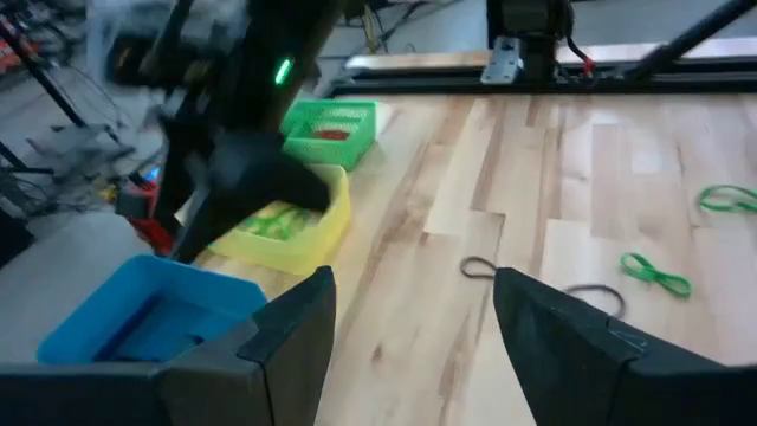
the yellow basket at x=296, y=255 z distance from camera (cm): 39.7
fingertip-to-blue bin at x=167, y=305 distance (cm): 41.9
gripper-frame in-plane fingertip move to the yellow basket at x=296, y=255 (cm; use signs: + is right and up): [-10.0, -11.8]
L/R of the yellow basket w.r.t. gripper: left
